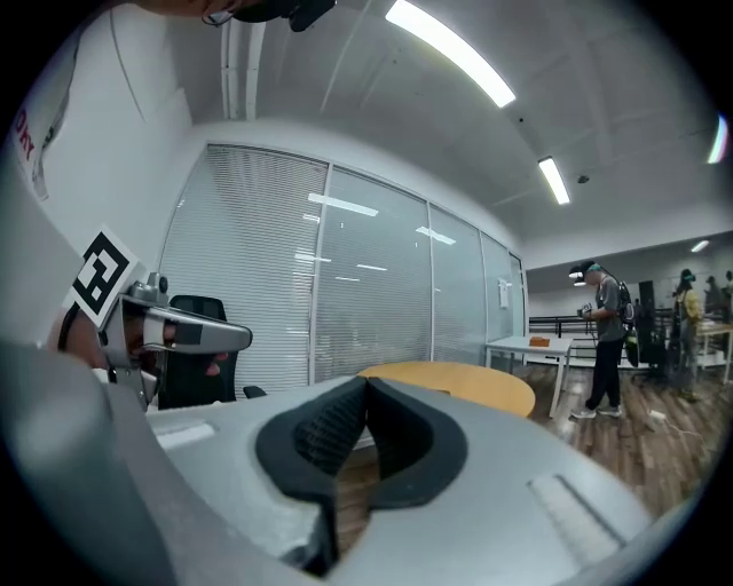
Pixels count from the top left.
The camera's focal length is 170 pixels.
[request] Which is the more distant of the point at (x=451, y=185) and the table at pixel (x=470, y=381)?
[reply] point at (x=451, y=185)
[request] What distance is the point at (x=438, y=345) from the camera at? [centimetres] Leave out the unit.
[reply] 164.5
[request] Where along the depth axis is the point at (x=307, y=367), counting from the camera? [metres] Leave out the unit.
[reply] 1.109
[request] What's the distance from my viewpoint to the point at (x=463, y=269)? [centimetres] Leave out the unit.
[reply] 196.5
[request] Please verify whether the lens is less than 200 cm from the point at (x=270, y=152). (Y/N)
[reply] Y
